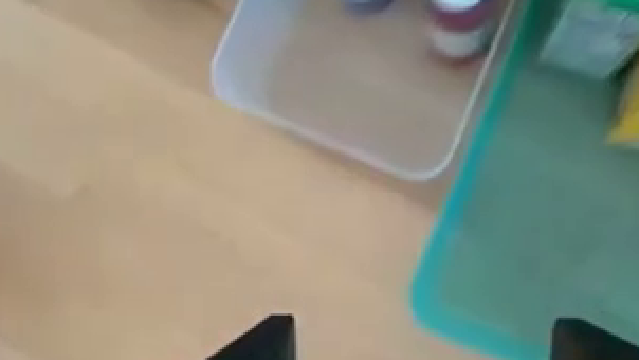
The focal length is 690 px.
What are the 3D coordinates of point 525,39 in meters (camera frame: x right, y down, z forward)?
(0.114, -0.077, 0.379)

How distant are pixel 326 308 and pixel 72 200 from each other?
0.17 metres

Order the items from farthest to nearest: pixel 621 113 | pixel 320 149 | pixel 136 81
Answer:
pixel 136 81 → pixel 320 149 → pixel 621 113

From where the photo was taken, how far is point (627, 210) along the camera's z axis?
35.9 cm

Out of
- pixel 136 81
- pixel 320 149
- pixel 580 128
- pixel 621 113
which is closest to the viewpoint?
pixel 621 113

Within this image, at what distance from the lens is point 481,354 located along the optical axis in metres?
0.37

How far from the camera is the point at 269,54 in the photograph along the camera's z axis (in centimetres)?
40.4

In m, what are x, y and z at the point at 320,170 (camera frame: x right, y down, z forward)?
(0.001, -0.005, 0.398)

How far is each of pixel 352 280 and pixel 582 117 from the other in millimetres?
156

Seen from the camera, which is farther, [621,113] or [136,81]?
[136,81]

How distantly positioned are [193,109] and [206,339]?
13.6 centimetres

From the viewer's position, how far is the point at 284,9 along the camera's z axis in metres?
0.39

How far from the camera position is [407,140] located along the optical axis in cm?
38.9

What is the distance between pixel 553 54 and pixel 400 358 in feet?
0.59

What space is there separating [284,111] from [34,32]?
16.8cm

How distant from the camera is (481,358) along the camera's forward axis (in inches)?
14.38

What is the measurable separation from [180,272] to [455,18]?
21.2 centimetres

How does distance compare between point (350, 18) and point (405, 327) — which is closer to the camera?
point (405, 327)

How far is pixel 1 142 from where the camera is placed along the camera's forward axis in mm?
441

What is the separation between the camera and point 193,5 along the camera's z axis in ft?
1.40

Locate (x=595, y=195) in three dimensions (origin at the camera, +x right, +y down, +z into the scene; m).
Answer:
(0.150, 0.008, 0.364)

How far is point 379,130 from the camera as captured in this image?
393 mm

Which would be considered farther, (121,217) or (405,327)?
(121,217)
